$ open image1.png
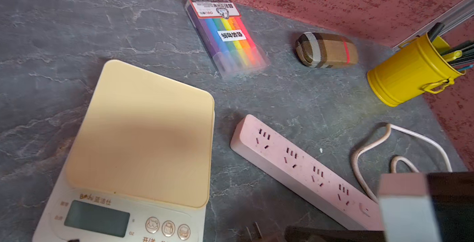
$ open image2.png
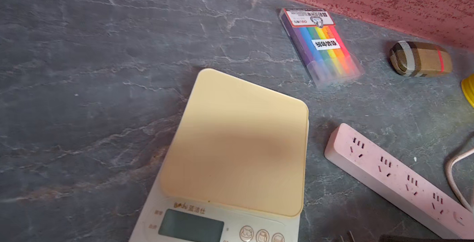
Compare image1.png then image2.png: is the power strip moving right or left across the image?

right

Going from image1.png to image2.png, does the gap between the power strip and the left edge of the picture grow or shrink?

grow

